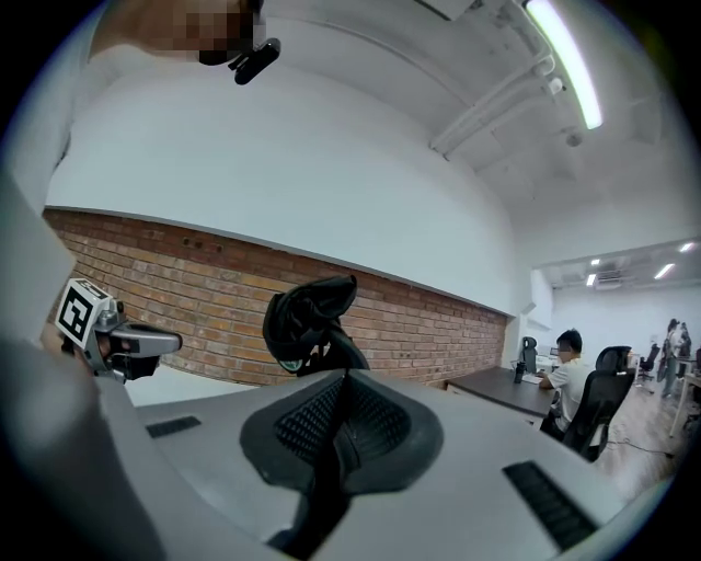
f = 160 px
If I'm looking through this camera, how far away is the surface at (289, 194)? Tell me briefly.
Close to 0.69 metres.

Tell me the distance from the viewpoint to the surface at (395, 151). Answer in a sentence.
Its depth is about 0.99 metres.

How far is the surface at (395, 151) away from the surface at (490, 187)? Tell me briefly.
1.66 metres or so.

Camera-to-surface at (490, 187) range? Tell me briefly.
Looks like 1.62 metres.

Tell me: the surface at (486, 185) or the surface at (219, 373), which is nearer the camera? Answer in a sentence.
It looks like the surface at (219, 373) is nearer.

